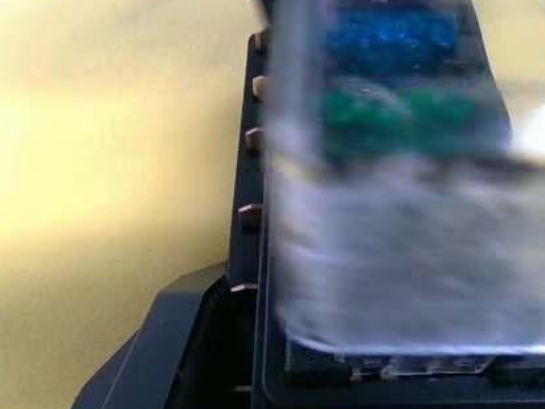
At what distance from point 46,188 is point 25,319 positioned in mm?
32

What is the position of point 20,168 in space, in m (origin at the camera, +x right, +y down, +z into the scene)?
(-0.056, -0.008, 0.123)

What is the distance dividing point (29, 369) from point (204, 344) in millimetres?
43

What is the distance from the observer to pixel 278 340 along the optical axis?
63 millimetres

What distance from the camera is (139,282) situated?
0.10 metres

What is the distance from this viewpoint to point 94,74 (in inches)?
5.62

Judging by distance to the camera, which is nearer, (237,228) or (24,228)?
(237,228)

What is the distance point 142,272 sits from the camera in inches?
4.02

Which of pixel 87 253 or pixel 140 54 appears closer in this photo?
pixel 87 253

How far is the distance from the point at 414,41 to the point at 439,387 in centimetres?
4.8

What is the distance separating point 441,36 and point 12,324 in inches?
3.47

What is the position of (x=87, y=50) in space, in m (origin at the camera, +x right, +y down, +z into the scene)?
(-0.050, -0.042, 0.150)

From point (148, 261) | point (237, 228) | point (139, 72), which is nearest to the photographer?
point (237, 228)

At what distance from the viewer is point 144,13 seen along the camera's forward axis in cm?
16.0

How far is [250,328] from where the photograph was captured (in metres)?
0.08

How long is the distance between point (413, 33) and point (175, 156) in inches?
2.51

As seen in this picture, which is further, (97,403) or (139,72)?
(139,72)

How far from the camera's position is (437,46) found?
7.4 cm

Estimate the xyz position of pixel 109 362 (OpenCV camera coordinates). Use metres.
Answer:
(-0.020, 0.019, 0.064)

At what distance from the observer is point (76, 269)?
104mm

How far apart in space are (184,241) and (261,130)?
0.03 metres

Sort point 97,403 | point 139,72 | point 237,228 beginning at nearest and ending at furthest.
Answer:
1. point 97,403
2. point 237,228
3. point 139,72

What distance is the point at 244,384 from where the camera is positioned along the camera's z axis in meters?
0.07
